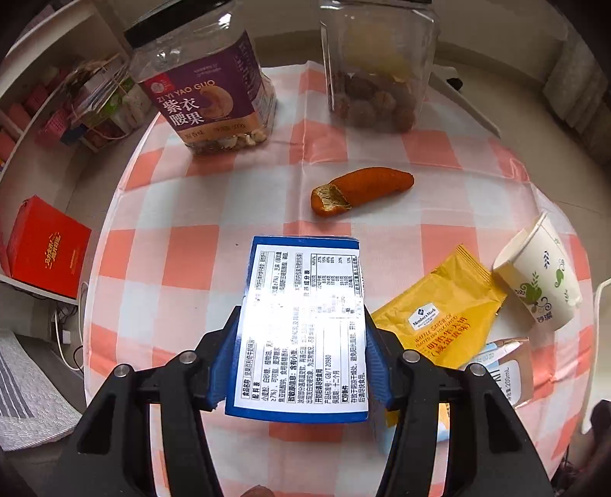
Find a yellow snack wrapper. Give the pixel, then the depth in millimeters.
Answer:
[438, 313], 139 millimeters

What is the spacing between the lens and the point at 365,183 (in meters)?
0.17

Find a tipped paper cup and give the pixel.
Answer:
[539, 278]

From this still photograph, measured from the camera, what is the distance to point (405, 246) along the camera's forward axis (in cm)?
16.8

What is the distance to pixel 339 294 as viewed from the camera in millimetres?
107

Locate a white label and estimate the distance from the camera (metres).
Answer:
(304, 290), 0.108 metres

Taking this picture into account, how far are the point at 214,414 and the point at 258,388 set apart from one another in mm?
108

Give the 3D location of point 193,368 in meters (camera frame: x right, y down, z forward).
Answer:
(-0.039, 0.042, 0.069)

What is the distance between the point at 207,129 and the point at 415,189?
194 millimetres

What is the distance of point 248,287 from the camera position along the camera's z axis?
10.8cm

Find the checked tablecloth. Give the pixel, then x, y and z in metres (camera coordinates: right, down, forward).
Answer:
(181,267), at (-0.108, 0.016, 0.186)

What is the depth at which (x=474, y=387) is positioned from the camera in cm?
5.4

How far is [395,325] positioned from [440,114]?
0.24 m

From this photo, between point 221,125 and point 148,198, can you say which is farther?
point 148,198

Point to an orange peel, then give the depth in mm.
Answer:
[362, 188], 168 mm

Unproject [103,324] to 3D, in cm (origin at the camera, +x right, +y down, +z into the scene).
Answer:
(-22.0, 8.2, 17.8)

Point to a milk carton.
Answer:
(504, 371)

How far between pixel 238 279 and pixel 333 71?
19.1 cm

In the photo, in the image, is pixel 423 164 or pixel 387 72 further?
pixel 423 164

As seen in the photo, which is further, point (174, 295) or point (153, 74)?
point (174, 295)

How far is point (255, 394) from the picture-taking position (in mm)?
80

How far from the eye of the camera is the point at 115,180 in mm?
649

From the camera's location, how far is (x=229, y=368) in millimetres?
85
